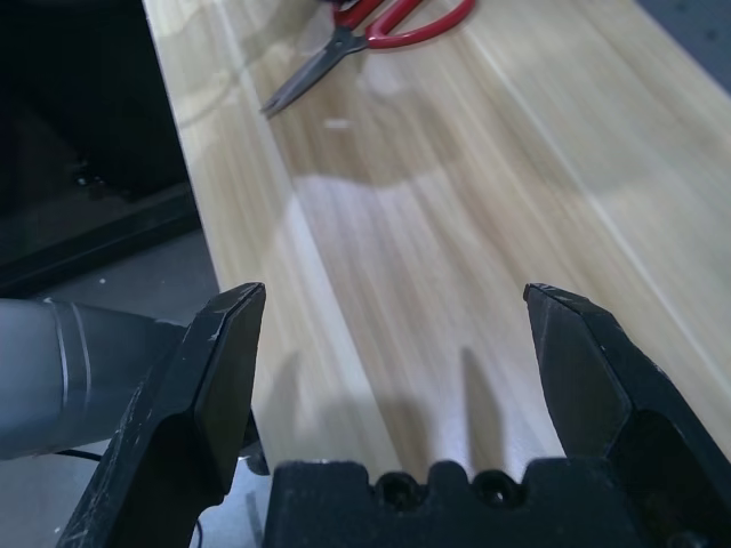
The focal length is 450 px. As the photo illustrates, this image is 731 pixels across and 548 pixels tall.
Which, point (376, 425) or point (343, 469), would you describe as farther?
point (376, 425)

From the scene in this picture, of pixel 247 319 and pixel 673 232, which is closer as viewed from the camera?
pixel 247 319

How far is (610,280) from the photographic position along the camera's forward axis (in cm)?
20.4

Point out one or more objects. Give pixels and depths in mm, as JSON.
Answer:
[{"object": "scissors", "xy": [384, 19], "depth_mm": 283}]

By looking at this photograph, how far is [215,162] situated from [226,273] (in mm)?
71

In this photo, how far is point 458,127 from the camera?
0.250m

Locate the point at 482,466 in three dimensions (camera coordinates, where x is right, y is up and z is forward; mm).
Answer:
(49, -77, 178)

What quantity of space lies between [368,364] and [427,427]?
36 millimetres

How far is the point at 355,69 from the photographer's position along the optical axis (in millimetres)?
276

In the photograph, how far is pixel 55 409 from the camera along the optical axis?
26.4 centimetres

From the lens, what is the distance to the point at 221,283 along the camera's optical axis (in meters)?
0.223

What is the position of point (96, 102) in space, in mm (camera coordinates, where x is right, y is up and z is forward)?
(-438, 285, 745)

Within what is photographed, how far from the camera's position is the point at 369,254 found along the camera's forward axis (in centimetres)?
22.2

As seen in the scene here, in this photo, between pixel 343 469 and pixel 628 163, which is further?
pixel 628 163

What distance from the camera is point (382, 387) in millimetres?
194

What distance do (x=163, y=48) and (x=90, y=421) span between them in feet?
0.824

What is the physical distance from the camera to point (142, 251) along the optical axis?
0.942 metres

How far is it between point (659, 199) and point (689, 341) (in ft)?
0.236
